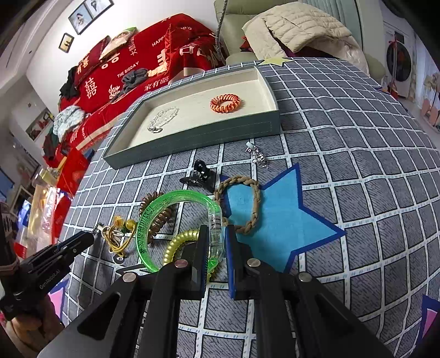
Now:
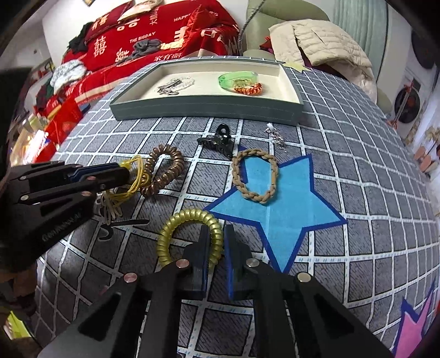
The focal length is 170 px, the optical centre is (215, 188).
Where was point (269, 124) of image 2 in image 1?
[250, 142]
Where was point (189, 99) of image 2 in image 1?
[167, 139]
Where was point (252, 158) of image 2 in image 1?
[235, 186]
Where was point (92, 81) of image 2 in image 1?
[93, 122]
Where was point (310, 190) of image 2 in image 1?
[299, 207]
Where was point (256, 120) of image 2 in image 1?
[237, 140]
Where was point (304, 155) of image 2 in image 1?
[290, 166]
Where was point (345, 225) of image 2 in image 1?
[343, 237]
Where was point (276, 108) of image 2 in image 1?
[251, 123]
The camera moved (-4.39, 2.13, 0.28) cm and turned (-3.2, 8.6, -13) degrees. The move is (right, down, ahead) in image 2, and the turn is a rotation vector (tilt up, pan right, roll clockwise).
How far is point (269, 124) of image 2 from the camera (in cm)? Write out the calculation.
Same point in image 1: (250, 142)
Lens distortion: too large to triangulate
Depth by eye ~ 18.7 cm
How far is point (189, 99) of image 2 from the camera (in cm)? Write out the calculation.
Same point in image 1: (167, 139)
Lens distortion: too large to triangulate
Depth by eye ~ 19.7 cm
